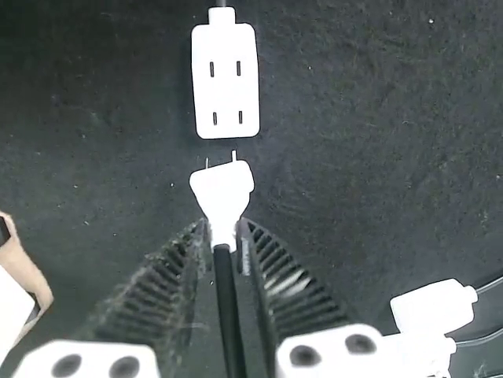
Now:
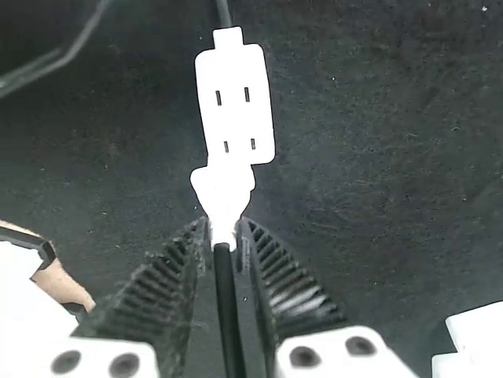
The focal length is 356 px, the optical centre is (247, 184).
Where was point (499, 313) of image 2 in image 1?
[436, 293]
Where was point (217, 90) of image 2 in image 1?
[211, 62]
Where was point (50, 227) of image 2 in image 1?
[12, 201]
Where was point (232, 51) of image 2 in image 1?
[225, 28]
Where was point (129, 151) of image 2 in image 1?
[111, 122]
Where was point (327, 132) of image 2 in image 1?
[301, 117]
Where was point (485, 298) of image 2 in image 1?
[424, 279]
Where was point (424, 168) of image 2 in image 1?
[379, 156]
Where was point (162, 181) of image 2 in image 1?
[141, 155]
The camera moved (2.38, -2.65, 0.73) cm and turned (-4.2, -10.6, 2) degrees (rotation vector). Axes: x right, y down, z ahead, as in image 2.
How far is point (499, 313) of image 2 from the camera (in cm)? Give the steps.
Match in image 1: (436, 293)
Lens distortion: small
Corrected for the turn = (436, 293) rotated by (4.2, 10.6, -2) degrees = (529, 268)
Disparity in y = 268 - 313 = -45 px
Pixels from centre = 268 - 184 = 84 px
Depth = (focal length × move down - pixels from centre × move ahead) / disparity = (356 × (-2.65) - 84 × 0.73) / (-45) = (-943.4 - 61.32) / (-45) = -1004.72 / (-45) = 22.3 cm
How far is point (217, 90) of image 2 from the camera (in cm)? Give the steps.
Match in image 1: (211, 62)
Lens distortion: small
Corrected for the turn = (211, 62) rotated by (4.2, 10.6, -2) degrees = (272, 33)
Disparity in y = 33 - 90 = -57 px
Pixels from centre = 33 - 184 = -151 px
Depth = (focal length × move down - pixels from centre × move ahead) / disparity = (356 × (-2.65) - (-151) × 0.73) / (-57) = (-943.4 - (-110.23)) / (-57) = -833.17 / (-57) = 14.6 cm
